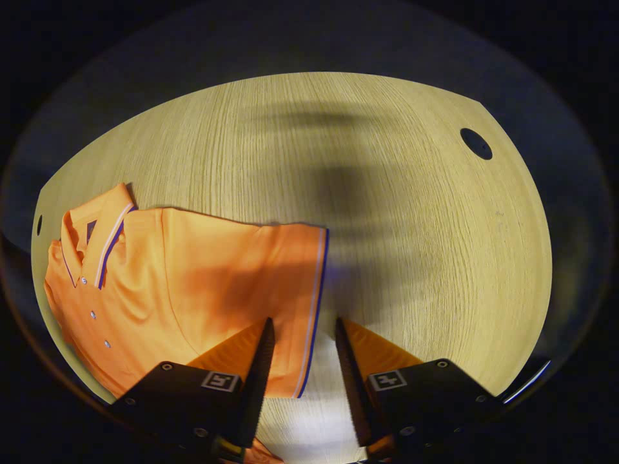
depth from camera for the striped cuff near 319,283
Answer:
142 millimeters.
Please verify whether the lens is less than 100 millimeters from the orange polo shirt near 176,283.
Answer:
Nope.
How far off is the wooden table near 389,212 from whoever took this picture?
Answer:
153 millimeters.
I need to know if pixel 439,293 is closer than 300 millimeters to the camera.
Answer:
Yep.
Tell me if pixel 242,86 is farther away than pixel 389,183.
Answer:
Yep.
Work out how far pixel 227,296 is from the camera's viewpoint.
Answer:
138 millimeters.
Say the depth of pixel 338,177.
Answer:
159 millimeters.
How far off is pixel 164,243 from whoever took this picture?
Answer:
143 millimeters.
